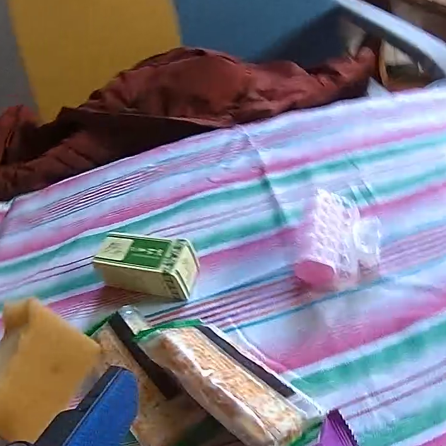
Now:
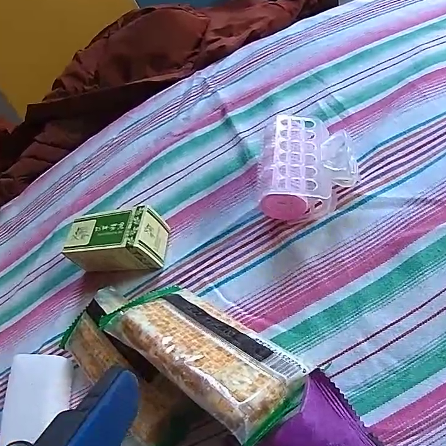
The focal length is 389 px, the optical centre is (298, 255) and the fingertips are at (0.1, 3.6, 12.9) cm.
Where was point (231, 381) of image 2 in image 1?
[262, 409]
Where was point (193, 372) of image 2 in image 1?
[228, 396]
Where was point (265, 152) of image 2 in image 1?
[305, 220]
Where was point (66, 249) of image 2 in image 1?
[96, 259]
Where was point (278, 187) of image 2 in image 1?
[316, 254]
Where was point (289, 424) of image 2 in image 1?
out of view
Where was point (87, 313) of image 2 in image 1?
[109, 324]
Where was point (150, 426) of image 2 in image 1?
[163, 440]
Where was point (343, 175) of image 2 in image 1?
[368, 256]
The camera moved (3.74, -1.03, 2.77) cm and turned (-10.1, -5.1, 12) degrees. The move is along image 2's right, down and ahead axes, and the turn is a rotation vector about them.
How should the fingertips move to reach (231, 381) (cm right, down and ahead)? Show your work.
In image 1: (262, 409)
Lens distortion: significant, but it mostly cancels in the depth
Corrected for the turn = (262, 409) rotated by (10.1, 5.1, -12) degrees = (322, 335)
Shift in x = 322 - 231 = 91 px
Pixels from centre = 322 - 298 = 24 px
Depth = (focal length · move right - pixels from centre · move ahead) / shift = (389 · 3.74 - 24 · 2.77) / 91 = (1454.86 - 66.48) / 91 = 1388.38 / 91 = 15.3 cm
Right of the camera ≈ -2.8 cm
Down from the camera ≈ 5.2 cm
Offset = (right, down, depth) - fingertips = (-2.8, 5.2, 15.3) - (0.1, 3.6, 12.9) = (-2.9, 1.6, 2.4) cm
Would the fingertips close on that exact spot? no
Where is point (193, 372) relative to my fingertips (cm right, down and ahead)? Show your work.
In image 1: (228, 396)
Lens distortion: significant, but it mostly cancels in the depth
Corrected for the turn = (228, 396) rotated by (10.1, 5.1, -12) degrees = (288, 329)
Shift in x = 288 - 193 = 95 px
Pixels from centre = 288 - 298 = -10 px
Depth = (focal length · move right - pixels from centre · move ahead) / shift = (389 · 3.74 - (-10) · 2.77) / 95 = (1454.86 - (-27.7)) / 95 = 1482.56 / 95 = 15.6 cm
Right of the camera ≈ -4.5 cm
Down from the camera ≈ 5.0 cm
Offset = (right, down, depth) - fingertips = (-4.5, 5.0, 15.6) - (0.1, 3.6, 12.9) = (-4.6, 1.4, 2.7) cm
Would the fingertips close on that exact spot? no
